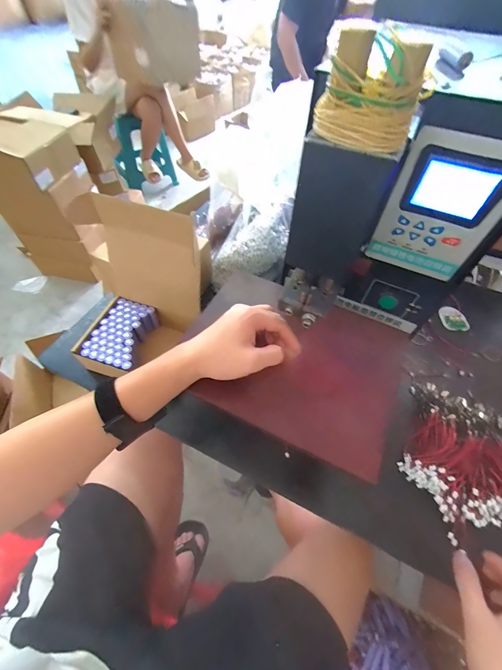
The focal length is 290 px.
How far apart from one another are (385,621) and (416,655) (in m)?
0.07

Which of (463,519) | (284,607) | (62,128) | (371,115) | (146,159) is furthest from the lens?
(146,159)

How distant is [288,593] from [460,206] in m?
0.56

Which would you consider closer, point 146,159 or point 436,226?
point 436,226

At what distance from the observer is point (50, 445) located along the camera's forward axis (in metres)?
0.26

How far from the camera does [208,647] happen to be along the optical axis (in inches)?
15.29

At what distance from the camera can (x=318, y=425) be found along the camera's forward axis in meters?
0.33

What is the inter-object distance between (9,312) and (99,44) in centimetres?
132.2

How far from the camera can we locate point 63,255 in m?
1.42

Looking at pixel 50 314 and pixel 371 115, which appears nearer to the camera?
pixel 371 115

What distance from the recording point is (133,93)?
5.251ft

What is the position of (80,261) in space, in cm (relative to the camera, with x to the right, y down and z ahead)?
(-82.8, -35.8, 138.4)

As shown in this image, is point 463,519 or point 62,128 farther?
point 62,128

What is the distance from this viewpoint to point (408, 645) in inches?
25.12

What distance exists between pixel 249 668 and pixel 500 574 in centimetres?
33.2

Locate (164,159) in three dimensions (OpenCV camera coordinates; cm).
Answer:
(-60.4, -123.0, 200.0)

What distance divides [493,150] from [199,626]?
2.198ft

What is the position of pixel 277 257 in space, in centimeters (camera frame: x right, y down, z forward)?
(4.6, -13.7, 50.3)

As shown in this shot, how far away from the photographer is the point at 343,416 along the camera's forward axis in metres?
0.35

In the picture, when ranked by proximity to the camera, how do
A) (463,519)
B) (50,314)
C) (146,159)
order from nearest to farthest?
(463,519)
(50,314)
(146,159)

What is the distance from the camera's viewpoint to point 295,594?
422 mm

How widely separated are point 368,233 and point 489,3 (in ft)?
1.46

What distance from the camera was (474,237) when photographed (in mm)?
313
